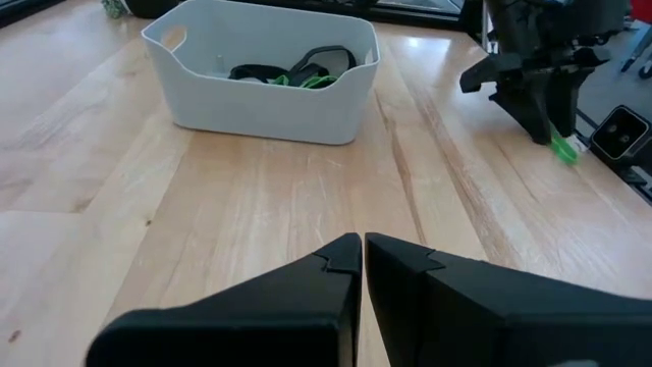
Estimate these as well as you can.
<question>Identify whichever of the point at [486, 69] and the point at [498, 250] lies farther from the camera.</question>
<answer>The point at [486, 69]</answer>
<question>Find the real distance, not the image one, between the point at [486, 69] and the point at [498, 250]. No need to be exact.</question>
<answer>8 inches</answer>
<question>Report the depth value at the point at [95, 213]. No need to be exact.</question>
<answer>9 inches</answer>
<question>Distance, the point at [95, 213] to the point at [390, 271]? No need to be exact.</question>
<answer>9 inches</answer>
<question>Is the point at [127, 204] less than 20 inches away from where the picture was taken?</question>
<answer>Yes</answer>
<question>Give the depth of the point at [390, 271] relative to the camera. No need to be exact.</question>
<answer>3 inches</answer>
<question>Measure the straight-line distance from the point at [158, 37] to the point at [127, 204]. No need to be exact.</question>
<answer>6 inches</answer>
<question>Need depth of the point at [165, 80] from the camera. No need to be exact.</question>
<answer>11 inches</answer>
